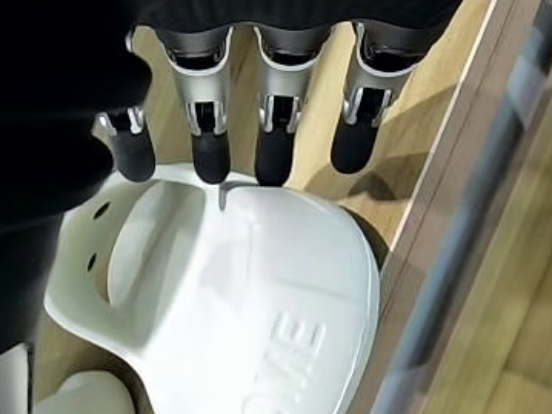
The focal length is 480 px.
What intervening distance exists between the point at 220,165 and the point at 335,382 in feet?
0.277

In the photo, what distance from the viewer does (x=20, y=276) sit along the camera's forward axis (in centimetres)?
6.4

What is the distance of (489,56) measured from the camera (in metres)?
0.169

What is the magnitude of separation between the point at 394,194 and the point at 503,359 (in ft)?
1.373

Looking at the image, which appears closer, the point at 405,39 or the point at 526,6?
the point at 405,39

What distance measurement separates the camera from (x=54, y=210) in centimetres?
6.1

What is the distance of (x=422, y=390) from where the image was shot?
471 mm

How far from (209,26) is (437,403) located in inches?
18.91

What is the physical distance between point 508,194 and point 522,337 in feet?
0.501

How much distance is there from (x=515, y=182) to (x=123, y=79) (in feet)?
1.575

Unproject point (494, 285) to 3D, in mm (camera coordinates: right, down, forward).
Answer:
(215, 78, 485)

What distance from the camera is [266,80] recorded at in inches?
5.58

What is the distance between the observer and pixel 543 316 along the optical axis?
494 millimetres

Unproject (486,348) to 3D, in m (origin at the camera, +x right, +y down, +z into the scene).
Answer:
(0.213, 0.144, 0.492)

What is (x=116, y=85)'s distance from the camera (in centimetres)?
6.1

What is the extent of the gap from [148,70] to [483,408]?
545 mm

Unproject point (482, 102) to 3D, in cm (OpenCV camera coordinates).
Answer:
(6.8, -3.4, 16.9)

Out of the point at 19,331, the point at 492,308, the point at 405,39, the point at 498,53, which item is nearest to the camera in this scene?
the point at 19,331

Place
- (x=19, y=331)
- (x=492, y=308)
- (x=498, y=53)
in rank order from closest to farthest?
(x=19, y=331), (x=498, y=53), (x=492, y=308)

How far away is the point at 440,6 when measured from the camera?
87 mm

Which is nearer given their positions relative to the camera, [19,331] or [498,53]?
[19,331]

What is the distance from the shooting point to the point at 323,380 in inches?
5.09

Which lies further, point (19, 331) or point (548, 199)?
point (548, 199)
